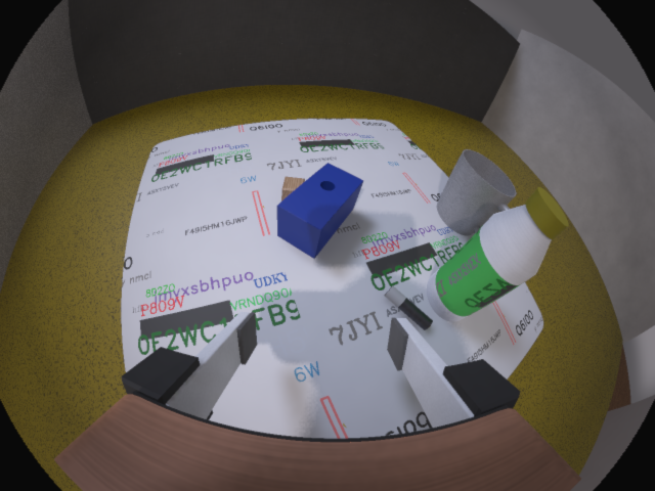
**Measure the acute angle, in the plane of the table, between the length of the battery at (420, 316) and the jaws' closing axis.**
about 41°

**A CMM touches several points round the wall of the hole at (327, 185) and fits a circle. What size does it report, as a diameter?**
about 1.2 centimeters

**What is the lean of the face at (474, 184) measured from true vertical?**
about 3°

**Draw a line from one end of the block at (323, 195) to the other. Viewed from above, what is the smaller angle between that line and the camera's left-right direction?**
about 59°

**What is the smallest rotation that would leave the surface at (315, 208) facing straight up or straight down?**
about 0°

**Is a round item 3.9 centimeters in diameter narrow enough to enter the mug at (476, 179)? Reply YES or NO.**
YES

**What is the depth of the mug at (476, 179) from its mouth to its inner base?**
about 7.2 centimeters

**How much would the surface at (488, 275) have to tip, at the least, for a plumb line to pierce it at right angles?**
about 90°

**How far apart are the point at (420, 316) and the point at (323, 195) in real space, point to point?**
about 11.9 centimeters

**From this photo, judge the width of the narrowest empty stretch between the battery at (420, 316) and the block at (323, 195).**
about 6.3 centimeters

